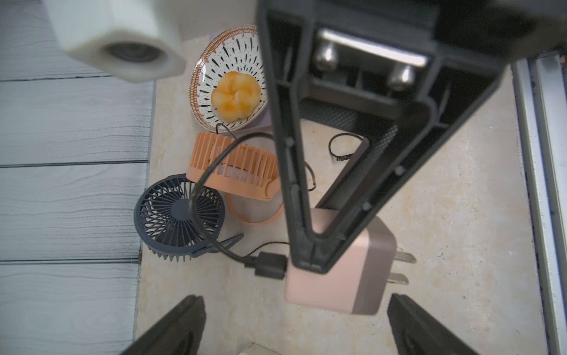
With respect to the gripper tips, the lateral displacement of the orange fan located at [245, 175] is 5.7 cm left.
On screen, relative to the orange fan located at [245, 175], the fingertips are lower.
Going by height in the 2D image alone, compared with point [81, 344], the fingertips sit higher.
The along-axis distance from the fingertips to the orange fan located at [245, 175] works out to 17.2 cm.
